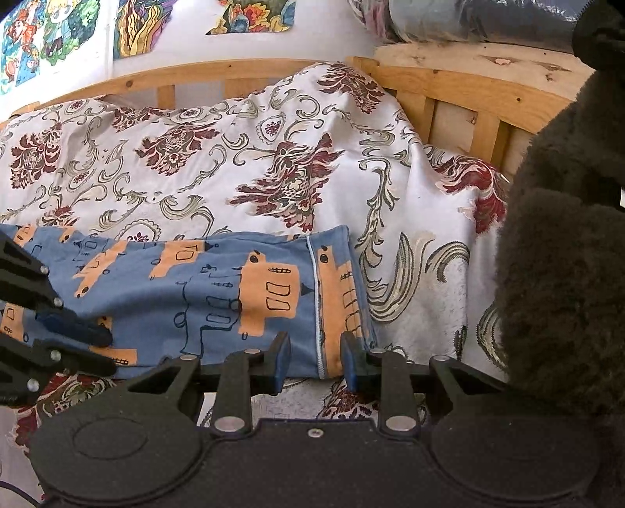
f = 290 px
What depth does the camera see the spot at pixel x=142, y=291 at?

The z-distance from the camera to the spot at pixel x=142, y=291 is 19.3 centimetres.

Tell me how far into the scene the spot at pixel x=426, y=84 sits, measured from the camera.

The photo places the spot at pixel x=426, y=84 at a depth of 41.0 centimetres.

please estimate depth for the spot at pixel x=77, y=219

Seen from the camera, the spot at pixel x=77, y=219 lies at a depth of 30.3 centimetres.

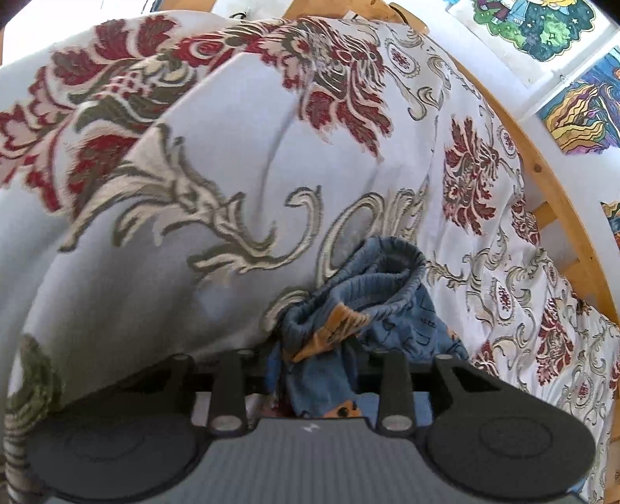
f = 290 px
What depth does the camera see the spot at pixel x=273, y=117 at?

The z-distance from the camera to the spot at pixel x=273, y=117 is 12.1 centimetres.

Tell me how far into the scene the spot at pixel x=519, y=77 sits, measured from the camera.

The photo places the spot at pixel x=519, y=77 at a depth of 44.6 centimetres.

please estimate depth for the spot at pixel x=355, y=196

Seen from the camera, the spot at pixel x=355, y=196 lies at a depth of 16.5 centimetres.

